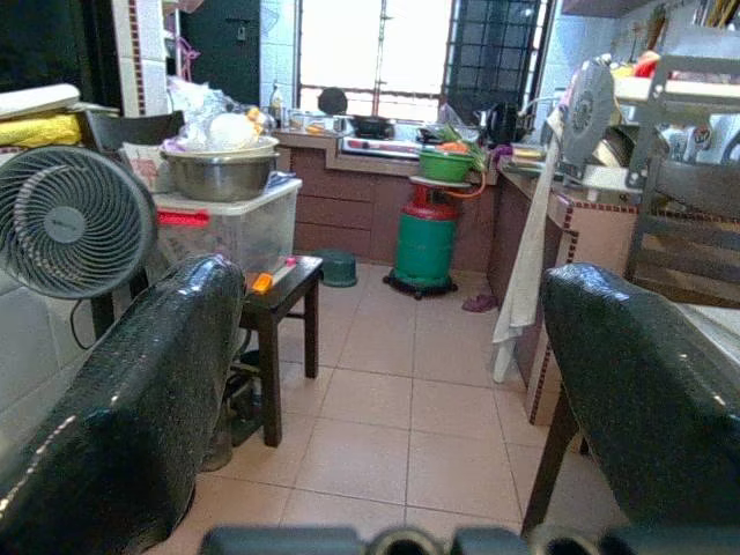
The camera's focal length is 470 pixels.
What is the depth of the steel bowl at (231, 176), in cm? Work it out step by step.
Real size ≈ 21.8 cm
Edges: (171, 176), (267, 177)
Apparent size = sqrt((267 - 171)^2 + (177 - 176)^2) = 96 px
Distance = focal length * real size / apparent size = 470 * 21.8 / 96 = 106.7 cm
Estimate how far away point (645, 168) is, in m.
1.098
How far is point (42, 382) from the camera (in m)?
1.018
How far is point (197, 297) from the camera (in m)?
0.080
